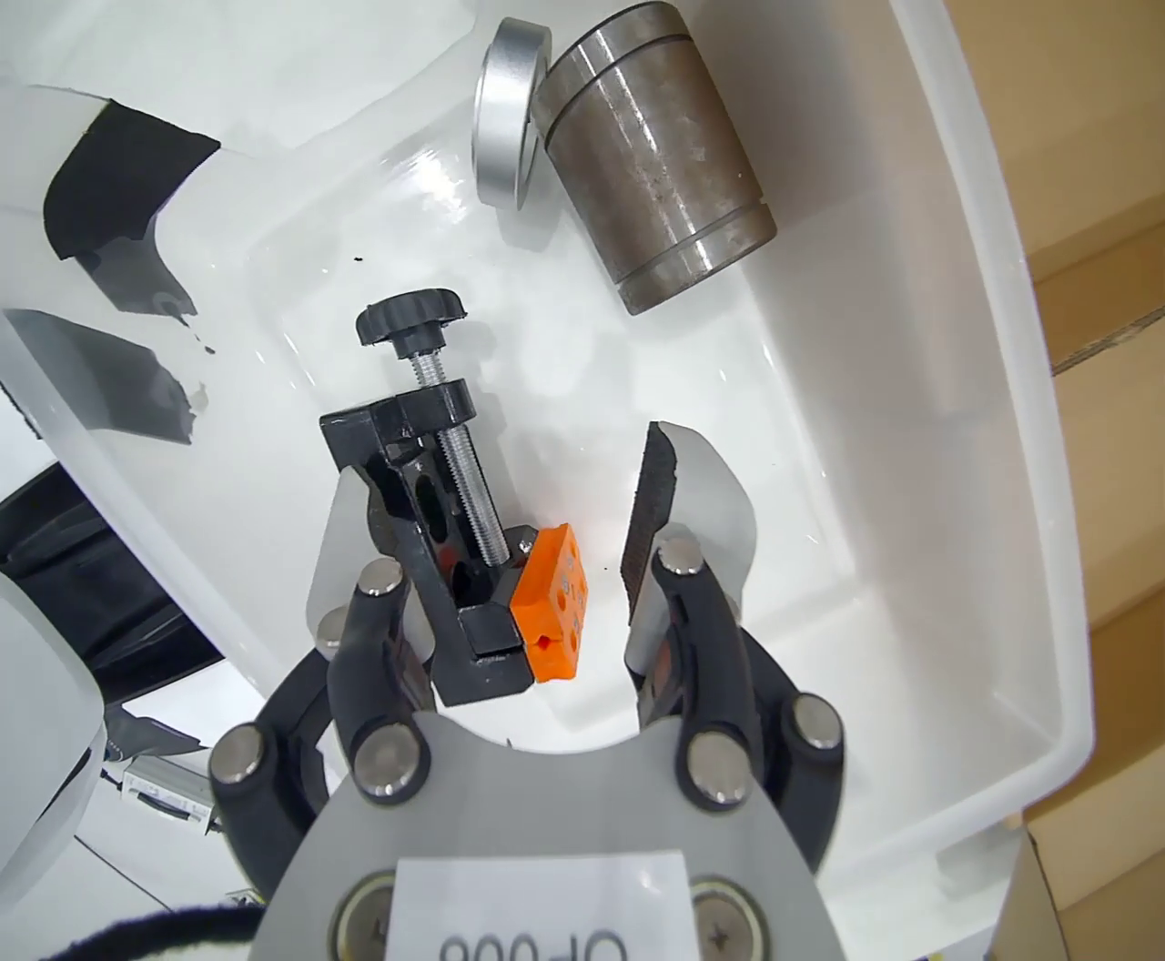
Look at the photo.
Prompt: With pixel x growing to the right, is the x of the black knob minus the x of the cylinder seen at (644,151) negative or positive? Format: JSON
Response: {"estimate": "negative"}

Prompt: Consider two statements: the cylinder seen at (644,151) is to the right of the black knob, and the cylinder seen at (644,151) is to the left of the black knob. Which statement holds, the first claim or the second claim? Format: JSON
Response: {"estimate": "the first claim"}

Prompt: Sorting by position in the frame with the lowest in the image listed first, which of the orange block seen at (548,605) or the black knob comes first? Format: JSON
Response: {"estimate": "the orange block"}

